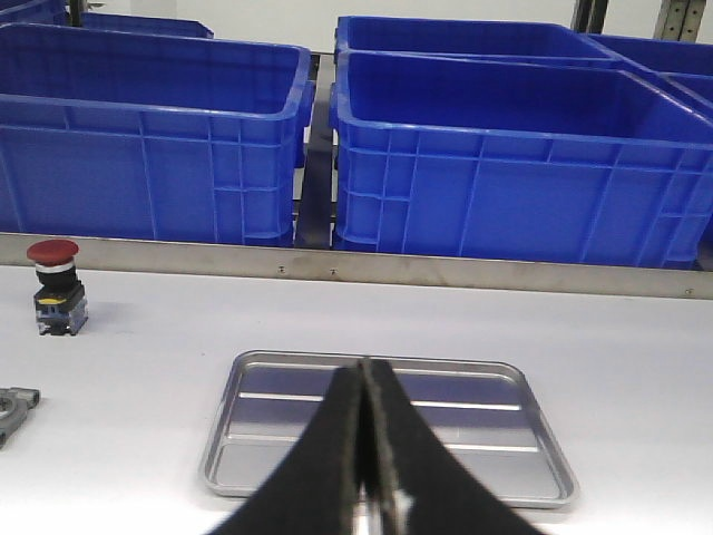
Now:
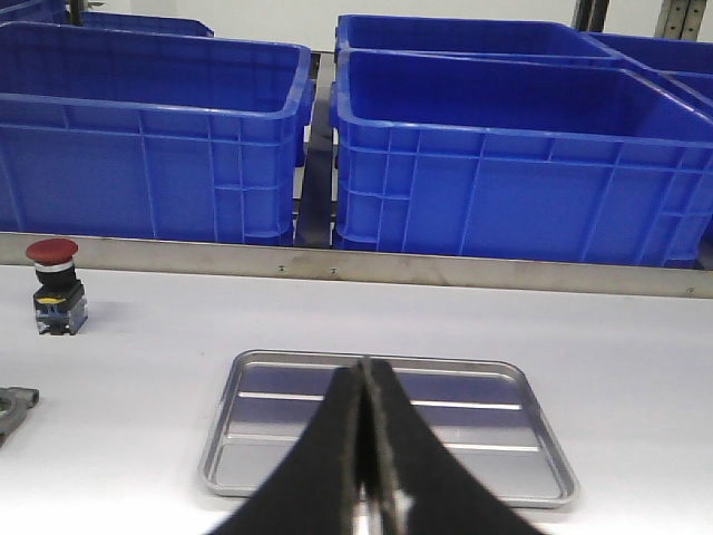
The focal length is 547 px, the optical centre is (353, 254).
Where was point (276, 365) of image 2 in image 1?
[276, 365]
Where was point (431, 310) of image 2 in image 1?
[431, 311]
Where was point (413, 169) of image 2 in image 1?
[413, 171]
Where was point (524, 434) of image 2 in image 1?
[523, 434]
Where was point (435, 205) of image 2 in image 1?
[434, 206]
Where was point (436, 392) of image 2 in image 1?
[435, 393]
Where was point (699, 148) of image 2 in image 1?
[697, 150]
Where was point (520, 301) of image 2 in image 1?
[520, 302]
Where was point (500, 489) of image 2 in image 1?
[500, 490]
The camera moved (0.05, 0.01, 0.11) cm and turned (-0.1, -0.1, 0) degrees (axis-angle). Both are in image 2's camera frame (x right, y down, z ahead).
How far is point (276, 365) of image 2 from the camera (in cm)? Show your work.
Match in image 1: (276, 365)
Lens distortion: small
Without the rotation = (276, 365) rotated by (0.1, 0.1, 0) degrees = (277, 364)
Shift in x = 277 - 276 = 1 px, too small to triangulate
Depth by eye ~ 45.2 cm
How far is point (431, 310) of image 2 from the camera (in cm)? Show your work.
Match in image 1: (431, 311)
Lens distortion: small
Without the rotation = (431, 311) rotated by (0.1, 0.1, 0) degrees = (432, 310)
Shift in x = 432 - 431 = 1 px, too small to triangulate
Depth by eye ~ 56.0 cm
